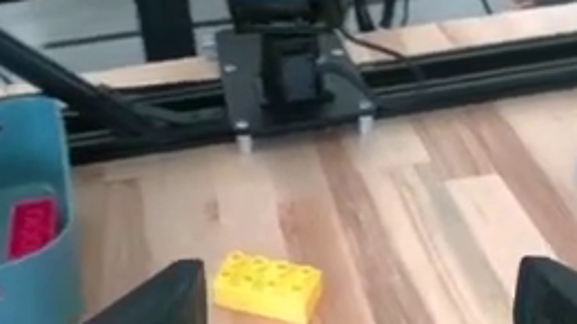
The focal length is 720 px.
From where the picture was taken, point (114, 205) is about 22.3 inches away.
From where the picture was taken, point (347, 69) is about 25.8 inches away.
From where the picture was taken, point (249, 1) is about 21.7 inches away.
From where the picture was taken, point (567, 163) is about 22.1 inches away.
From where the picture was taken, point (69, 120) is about 25.1 inches away.
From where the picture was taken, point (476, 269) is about 18.6 inches away.
